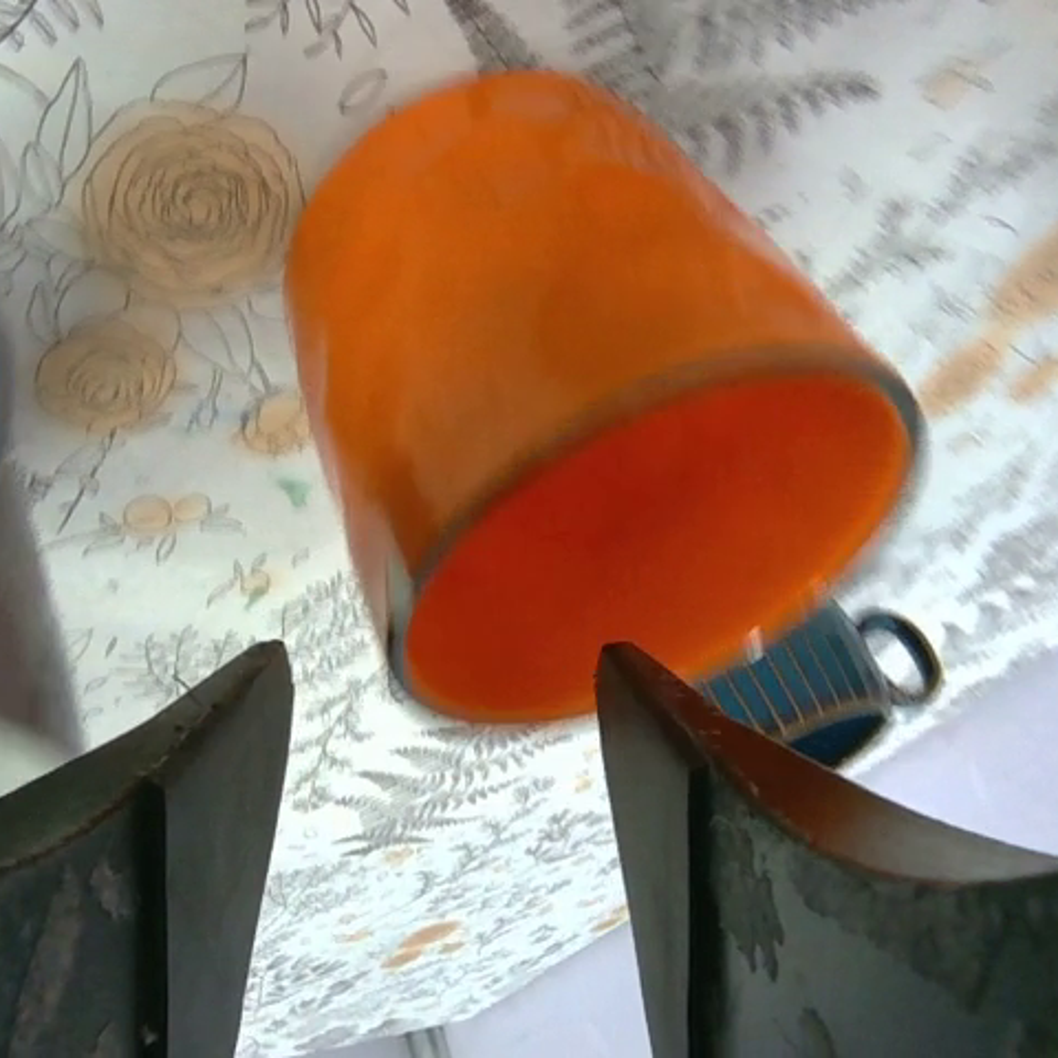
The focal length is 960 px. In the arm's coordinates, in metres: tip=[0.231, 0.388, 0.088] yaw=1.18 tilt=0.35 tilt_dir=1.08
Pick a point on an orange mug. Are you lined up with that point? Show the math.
Orange mug: pixel (649, 527)
Where the gripper would land: (442, 656)
Error right in the picture ~ 0.048 m
Error up in the picture ~ -0.011 m (measured parallel to the ground, though from here the point appears above the landing spot)
Picture right, in the arm's axes = (cos(yaw), sin(yaw)) = (cos(1.18), sin(1.18)) = (0.381, 0.925)
Picture up, in the arm's axes = (-sin(yaw), cos(yaw)) = (-0.925, 0.381)
Move = error right * picture right + error up * picture up = 0.048 * (0.381, 0.925) + (-0.011) * (-0.925, 0.381) = (0.028, 0.040) m
Target = tip + move = (0.231, 0.388) + (0.028, 0.040) = (0.259, 0.428) m
Length of the move = sqrt(0.028**2 + 0.040**2) = 0.049 m
Lined up (within 0.02 m)? 0.049 >= 0.02, so no
